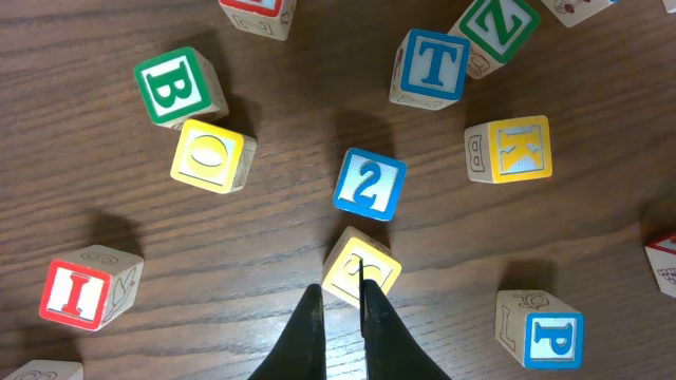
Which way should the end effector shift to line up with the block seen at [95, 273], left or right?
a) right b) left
b
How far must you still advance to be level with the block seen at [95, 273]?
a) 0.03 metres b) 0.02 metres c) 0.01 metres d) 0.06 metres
d
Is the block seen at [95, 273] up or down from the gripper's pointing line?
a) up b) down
b
